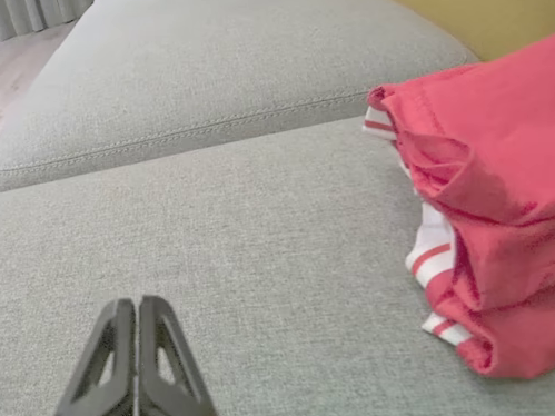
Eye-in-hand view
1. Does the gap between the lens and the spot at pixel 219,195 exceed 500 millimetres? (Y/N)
N
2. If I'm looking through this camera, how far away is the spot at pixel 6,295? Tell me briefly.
248 millimetres or so.
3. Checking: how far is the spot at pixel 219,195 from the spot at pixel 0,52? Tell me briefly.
Looks like 3255 millimetres.
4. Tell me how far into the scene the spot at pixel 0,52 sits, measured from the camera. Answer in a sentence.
I'd say 3025 millimetres.
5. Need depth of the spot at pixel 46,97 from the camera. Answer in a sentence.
I'd say 662 millimetres.
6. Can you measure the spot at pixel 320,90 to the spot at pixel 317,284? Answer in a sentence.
It's about 372 millimetres.
